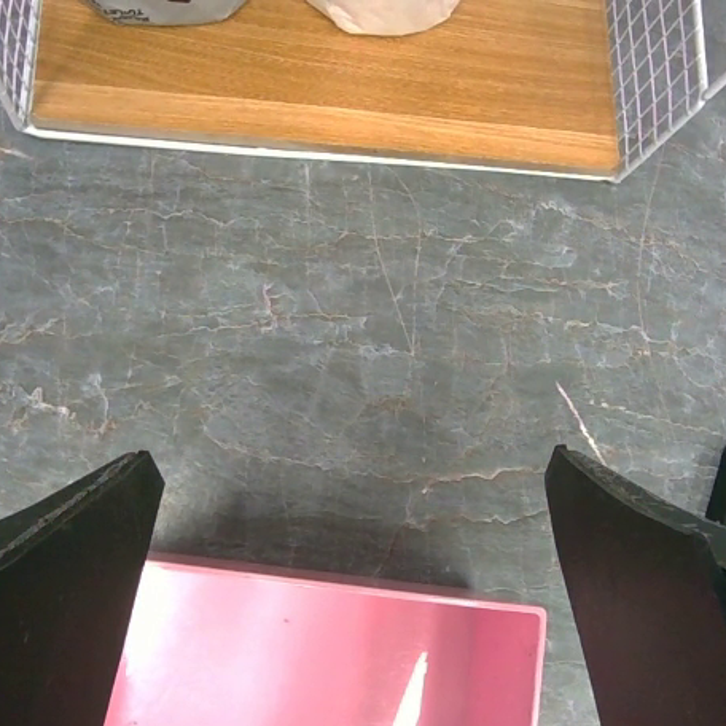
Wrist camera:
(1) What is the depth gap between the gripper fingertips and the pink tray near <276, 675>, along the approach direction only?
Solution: 0.009 m.
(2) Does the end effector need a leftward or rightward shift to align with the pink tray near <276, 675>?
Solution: Left.
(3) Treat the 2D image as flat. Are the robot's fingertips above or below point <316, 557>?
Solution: Above.
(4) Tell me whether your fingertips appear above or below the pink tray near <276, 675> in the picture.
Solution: Above.
